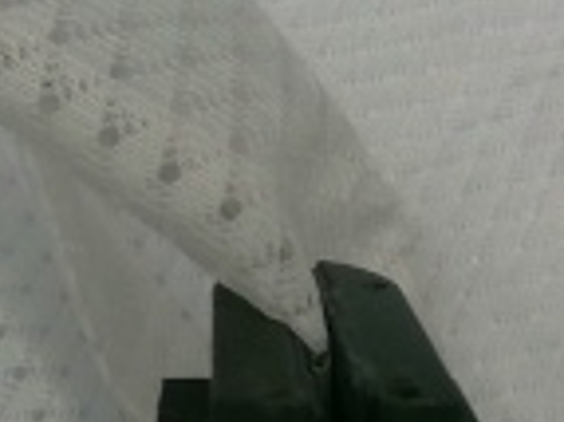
> Taking depth into account, what's the distance between the surface at x=562, y=293 and the surface at x=459, y=100 (metres)?
Roughly 0.040 metres in a straight line.
> What is the distance between the camera and the surface at x=459, y=100 (metres)?
Approximately 0.166 metres.
> Where along the depth axis is the surface at x=538, y=140, counting from the camera (metres)?
Roughly 0.166 metres.
> How far back from the lens is the surface at x=451, y=25 (metres)?
The surface at x=451, y=25 sits about 0.169 metres away.
> Which is the far one, the surface at x=305, y=329 or the surface at x=562, y=293?
The surface at x=562, y=293.
> How far does the camera sit from the surface at x=155, y=337 (metres)?
Roughly 0.125 metres.
> Distance of the surface at x=5, y=281 from the lens (metres)?
About 0.126 metres from the camera.
> Please determine how far apart the surface at x=538, y=140 and the surface at x=5, y=281 are. Use metres.
Somewhere around 0.101 metres.
